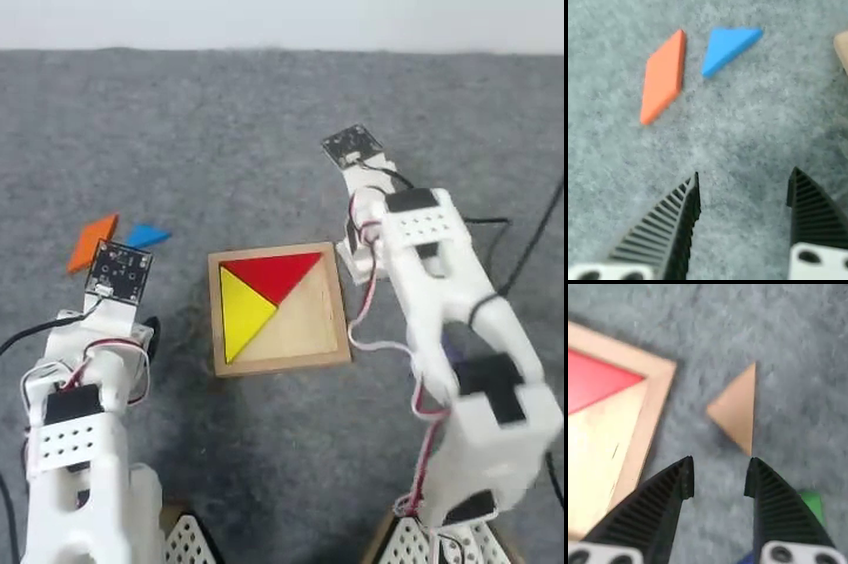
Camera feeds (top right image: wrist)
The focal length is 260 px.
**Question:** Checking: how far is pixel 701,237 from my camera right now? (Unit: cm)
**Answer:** roughly 17.0 centimetres

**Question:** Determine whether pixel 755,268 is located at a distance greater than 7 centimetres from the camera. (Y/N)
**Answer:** Y

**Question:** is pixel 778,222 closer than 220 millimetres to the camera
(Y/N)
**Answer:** Y

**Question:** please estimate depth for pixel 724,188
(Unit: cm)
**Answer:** roughly 17.0 centimetres

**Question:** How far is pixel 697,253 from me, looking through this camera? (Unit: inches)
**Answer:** roughly 6.6 inches

